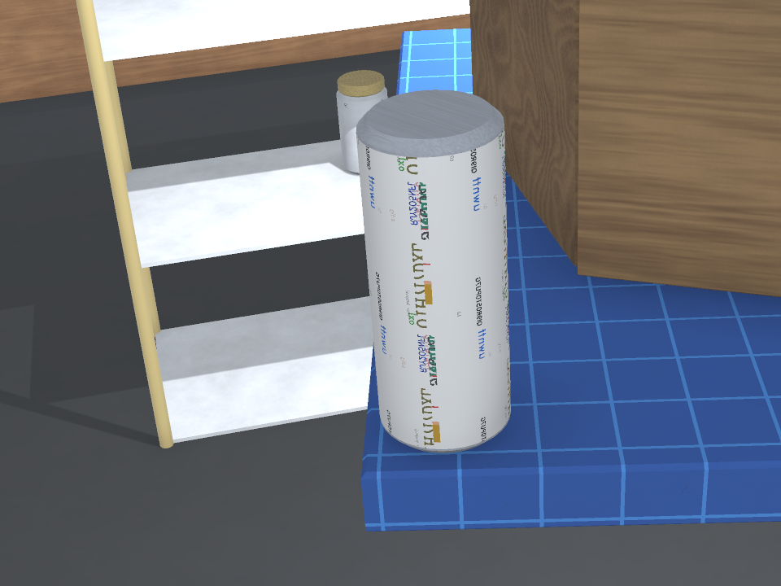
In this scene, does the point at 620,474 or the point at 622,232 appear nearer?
the point at 620,474

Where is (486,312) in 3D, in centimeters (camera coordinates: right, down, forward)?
(3.6, 0.7, 48.9)

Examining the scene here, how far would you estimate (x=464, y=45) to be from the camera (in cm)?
91.8

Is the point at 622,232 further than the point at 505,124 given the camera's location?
No

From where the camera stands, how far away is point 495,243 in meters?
0.48

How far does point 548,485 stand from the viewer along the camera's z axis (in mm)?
510

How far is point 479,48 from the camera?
2.467ft

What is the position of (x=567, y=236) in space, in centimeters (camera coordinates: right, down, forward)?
(8.6, -2.8, 64.4)

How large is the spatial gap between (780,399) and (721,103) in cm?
12.8

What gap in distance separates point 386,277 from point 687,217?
6.96 inches

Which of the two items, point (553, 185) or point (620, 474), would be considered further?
point (553, 185)

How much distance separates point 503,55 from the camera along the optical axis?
2.309 feet

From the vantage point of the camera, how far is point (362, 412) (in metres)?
1.80

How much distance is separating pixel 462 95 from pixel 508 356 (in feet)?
0.34

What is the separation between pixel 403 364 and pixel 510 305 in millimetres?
126

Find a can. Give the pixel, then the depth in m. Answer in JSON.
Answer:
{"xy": [437, 266], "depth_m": 0.472}

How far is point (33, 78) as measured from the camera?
2879 millimetres

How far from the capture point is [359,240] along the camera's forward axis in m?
2.23
